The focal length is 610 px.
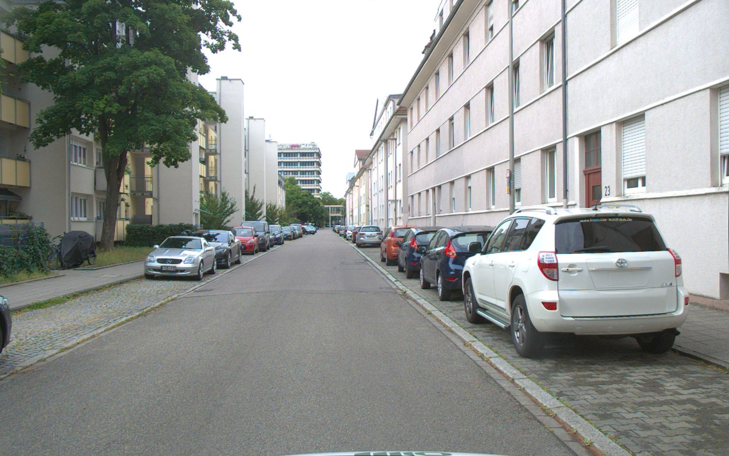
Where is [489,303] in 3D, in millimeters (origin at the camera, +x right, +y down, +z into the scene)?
(1733, 1090, 8931)

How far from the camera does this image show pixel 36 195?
30475 mm

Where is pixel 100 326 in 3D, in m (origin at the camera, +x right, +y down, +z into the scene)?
(-4.51, 1.62, 10.24)

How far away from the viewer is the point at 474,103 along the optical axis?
25.3m

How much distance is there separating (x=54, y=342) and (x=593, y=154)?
1223cm

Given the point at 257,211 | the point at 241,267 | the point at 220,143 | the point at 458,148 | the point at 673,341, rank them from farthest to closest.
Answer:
1. the point at 257,211
2. the point at 220,143
3. the point at 458,148
4. the point at 241,267
5. the point at 673,341

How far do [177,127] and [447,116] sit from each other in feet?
43.7

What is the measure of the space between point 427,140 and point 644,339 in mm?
31172

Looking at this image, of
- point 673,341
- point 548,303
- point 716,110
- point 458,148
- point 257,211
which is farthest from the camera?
point 257,211

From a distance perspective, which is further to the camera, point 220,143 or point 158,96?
point 220,143

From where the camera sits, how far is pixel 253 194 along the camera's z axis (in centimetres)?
7509

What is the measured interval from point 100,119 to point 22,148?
14.2 feet

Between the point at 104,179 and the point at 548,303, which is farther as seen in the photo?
the point at 104,179

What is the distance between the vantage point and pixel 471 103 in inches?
1025

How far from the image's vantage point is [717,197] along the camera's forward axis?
969 cm

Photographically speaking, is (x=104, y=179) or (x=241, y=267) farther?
(x=104, y=179)

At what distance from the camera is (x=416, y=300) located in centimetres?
1293

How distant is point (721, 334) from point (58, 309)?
11.4 metres

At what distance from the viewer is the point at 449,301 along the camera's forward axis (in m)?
12.4

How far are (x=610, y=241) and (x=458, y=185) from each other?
21.8 meters

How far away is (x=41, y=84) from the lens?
91.7 feet

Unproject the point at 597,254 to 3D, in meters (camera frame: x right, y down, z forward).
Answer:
(2.44, 0.31, 6.60)

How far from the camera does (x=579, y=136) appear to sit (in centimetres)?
1502
